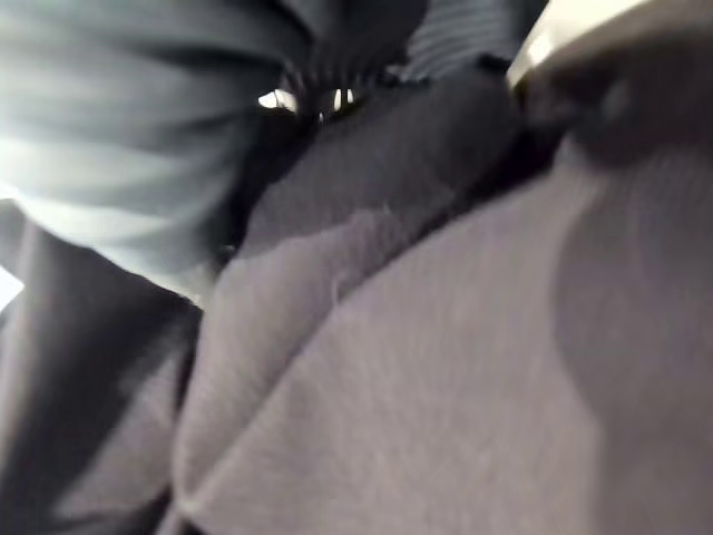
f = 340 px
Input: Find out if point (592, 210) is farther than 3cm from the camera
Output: yes
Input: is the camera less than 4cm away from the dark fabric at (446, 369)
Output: no
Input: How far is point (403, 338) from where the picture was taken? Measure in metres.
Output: 0.063m
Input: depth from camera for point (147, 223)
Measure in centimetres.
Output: 7.1cm
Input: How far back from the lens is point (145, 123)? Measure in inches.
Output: 2.2in
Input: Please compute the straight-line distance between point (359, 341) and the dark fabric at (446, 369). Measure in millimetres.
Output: 17mm
